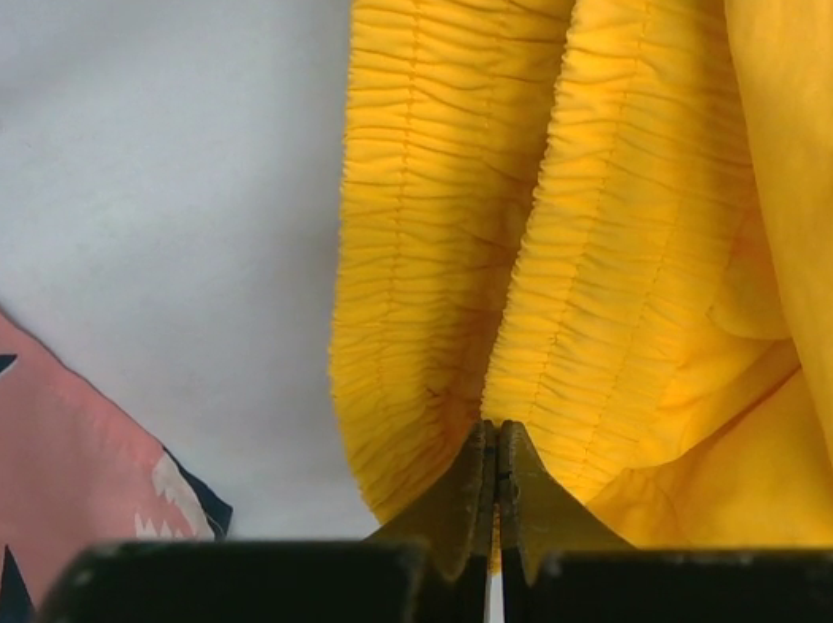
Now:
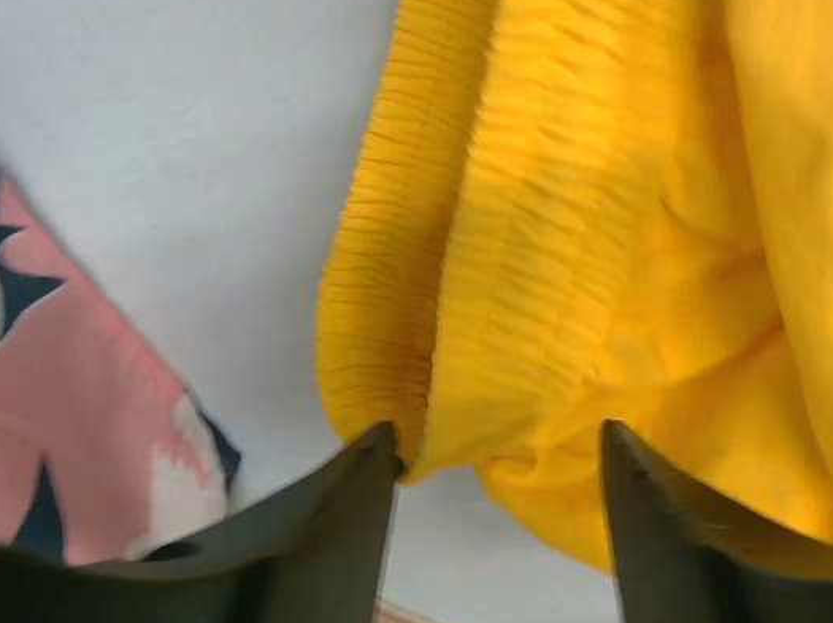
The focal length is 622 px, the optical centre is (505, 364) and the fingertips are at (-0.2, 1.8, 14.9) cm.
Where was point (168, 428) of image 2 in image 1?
[150, 493]
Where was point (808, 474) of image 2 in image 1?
[829, 518]
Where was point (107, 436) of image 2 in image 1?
[81, 513]
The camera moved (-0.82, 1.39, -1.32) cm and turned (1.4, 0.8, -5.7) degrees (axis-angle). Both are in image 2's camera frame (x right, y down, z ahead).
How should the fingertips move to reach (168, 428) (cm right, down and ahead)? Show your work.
In image 1: (150, 493)
Lens distortion: small
Without the rotation = (150, 493) rotated by (-1.4, -0.8, 5.7) degrees = (125, 473)
Shift in y = 473 - 428 = 45 px
Pixels from centre = 473 - 364 = 109 px
Depth = (focal length * move down - pixels from centre * move ahead) / shift = (622 * 1.39 - 109 * (-1.32)) / 45 = (864.58 - (-143.88)) / 45 = 1008.46 / 45 = 22.4 cm
Right of the camera = (x - centre x) * depth / focal length = (168 - 505) * 22.4 / 622 = -12.1 cm
Down from the camera = (y - centre y) * depth / focal length = (428 - 364) * 22.4 / 622 = 2.3 cm
Offset = (right, down, depth) - fingertips = (-12.1, 2.3, 22.4) - (-0.2, 1.8, 14.9) = (-11.9, 0.5, 7.5) cm
Would closing now pinch that exact spot? no
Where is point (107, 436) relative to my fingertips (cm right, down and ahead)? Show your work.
In image 1: (81, 513)
Lens distortion: small
Without the rotation = (81, 513) rotated by (-1.4, -0.8, 5.7) degrees = (52, 487)
Shift in x = 52 - 107 = -55 px
Pixels from centre = 52 - 505 = -453 px
Depth = (focal length * move right - pixels from centre * move ahead) / shift = (622 * (-0.82) - (-453) * (-1.32)) / (-55) = (-510.04 - 597.96) / (-55) = -1108 / (-55) = 20.1 cm
Right of the camera ~ -13.0 cm
Down from the camera ~ 2.4 cm
Offset = (right, down, depth) - fingertips = (-13.0, 2.4, 20.1) - (-0.2, 1.8, 14.9) = (-12.8, 0.6, 5.2) cm
Would closing now pinch that exact spot? no
